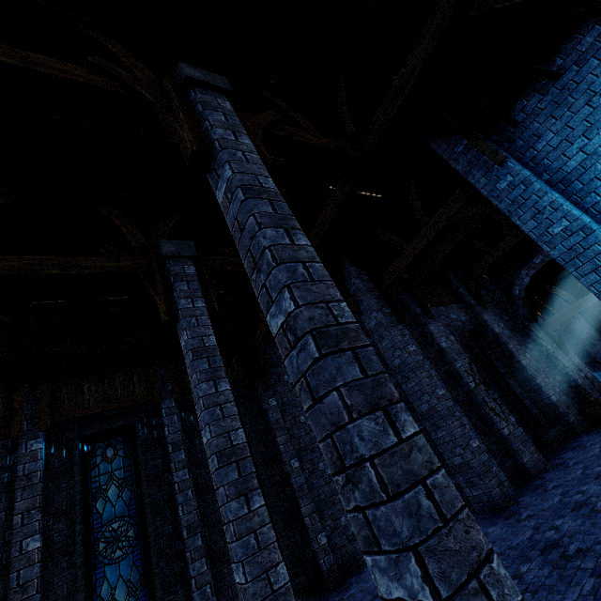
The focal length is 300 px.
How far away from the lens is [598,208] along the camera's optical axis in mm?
5660

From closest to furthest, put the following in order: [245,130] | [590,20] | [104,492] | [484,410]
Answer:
1. [245,130]
2. [590,20]
3. [104,492]
4. [484,410]

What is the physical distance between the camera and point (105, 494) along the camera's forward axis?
7.29 meters

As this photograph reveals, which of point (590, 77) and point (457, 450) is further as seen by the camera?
point (457, 450)

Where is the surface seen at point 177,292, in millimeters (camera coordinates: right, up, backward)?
(-2221, 145, -5445)

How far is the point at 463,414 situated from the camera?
8594mm

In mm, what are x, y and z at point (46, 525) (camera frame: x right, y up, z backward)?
(-5435, -4812, -6430)

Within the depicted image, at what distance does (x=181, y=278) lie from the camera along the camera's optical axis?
5652 mm

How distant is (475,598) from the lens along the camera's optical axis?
135cm

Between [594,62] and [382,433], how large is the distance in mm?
8138

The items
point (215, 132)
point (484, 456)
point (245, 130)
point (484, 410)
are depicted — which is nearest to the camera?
point (215, 132)

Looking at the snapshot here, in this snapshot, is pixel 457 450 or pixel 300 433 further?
pixel 300 433

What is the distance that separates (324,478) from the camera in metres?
9.17

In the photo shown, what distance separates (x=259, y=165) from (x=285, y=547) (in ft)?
30.0

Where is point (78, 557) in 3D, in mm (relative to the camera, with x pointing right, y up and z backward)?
(-4619, -5342, -6250)

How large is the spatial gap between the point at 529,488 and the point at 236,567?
8.06 m

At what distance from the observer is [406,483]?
1.57 meters

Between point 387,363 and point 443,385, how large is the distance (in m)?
1.83

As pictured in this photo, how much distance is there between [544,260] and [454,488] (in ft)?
51.1

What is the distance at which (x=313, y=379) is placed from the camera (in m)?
1.96

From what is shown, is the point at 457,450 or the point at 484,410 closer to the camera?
the point at 457,450

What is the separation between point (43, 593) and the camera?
19.2 feet

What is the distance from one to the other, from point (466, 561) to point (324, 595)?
8.44m
